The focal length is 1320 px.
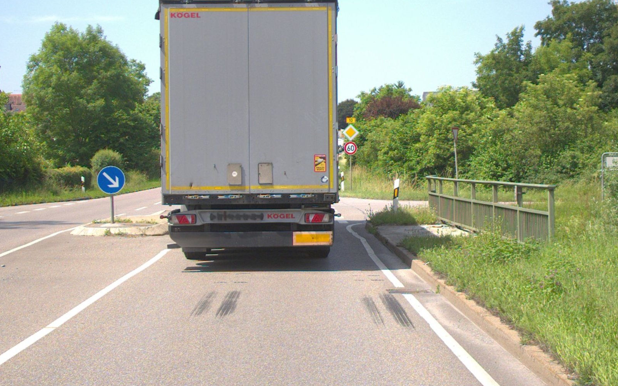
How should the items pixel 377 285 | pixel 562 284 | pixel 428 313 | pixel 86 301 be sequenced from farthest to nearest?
1. pixel 377 285
2. pixel 86 301
3. pixel 428 313
4. pixel 562 284

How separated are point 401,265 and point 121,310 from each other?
6.78m

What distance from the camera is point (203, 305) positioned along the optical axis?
1454 cm

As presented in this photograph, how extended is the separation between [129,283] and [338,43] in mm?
4336

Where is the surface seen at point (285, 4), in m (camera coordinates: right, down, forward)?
(-0.32, -2.61, 18.34)

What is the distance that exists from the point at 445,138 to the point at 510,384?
5432cm

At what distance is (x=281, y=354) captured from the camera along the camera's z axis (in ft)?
35.4

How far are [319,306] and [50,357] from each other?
4.36 metres

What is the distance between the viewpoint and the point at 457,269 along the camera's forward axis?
53.4ft

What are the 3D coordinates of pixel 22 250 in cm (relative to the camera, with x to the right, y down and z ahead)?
(-498, 100, 2286)

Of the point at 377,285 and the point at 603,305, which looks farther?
the point at 377,285

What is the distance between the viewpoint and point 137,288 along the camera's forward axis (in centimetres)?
1641

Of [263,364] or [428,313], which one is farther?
[428,313]

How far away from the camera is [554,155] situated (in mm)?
56012

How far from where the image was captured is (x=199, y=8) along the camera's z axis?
1835 centimetres

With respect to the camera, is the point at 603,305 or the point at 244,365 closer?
the point at 244,365

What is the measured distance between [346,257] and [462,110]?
42927 millimetres

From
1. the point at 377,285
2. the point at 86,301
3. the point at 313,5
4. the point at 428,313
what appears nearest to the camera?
the point at 428,313

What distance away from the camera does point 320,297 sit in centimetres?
1535

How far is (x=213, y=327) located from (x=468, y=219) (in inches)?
559

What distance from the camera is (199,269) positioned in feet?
63.1

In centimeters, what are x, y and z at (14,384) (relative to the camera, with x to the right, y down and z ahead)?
(-208, 134, 928)

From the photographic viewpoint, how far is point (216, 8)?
18.4m
